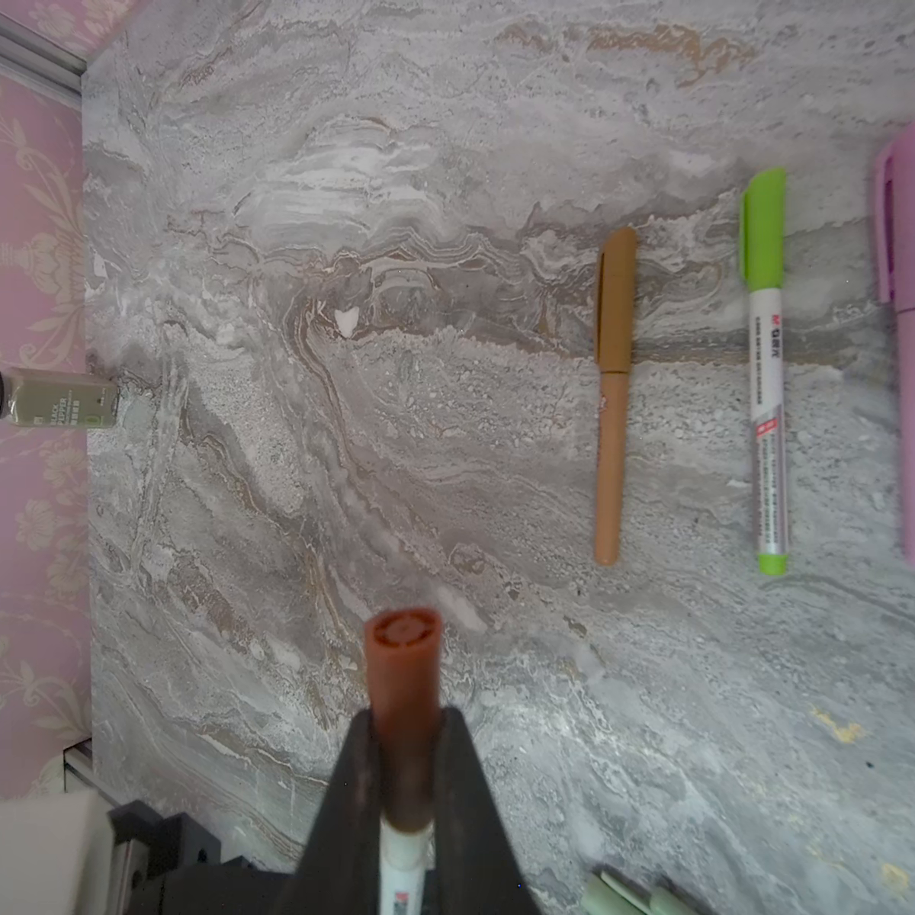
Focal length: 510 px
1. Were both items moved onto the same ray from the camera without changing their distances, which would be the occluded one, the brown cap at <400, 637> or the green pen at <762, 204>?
the green pen
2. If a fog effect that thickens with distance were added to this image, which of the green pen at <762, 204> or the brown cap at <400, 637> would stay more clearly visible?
the brown cap
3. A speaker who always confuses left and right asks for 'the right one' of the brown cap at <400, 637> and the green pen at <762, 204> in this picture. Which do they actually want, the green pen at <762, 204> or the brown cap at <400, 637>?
the brown cap
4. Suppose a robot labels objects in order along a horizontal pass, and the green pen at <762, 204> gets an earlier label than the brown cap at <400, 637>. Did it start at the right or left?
right
